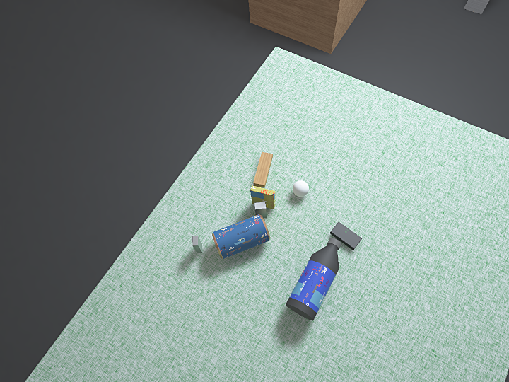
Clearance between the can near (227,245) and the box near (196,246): 0.03 m
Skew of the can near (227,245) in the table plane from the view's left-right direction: 21 deg
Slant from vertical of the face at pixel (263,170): 90 deg
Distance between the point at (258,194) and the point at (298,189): 0.11 m
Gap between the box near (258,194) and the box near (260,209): 0.01 m
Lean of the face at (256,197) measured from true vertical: 0 deg
